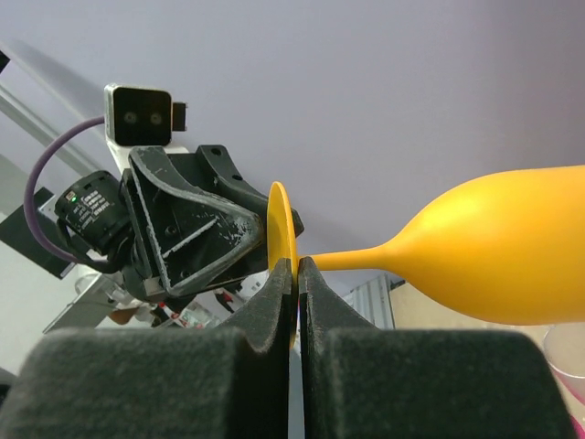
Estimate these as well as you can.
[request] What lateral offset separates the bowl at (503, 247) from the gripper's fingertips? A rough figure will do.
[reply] right 9 cm
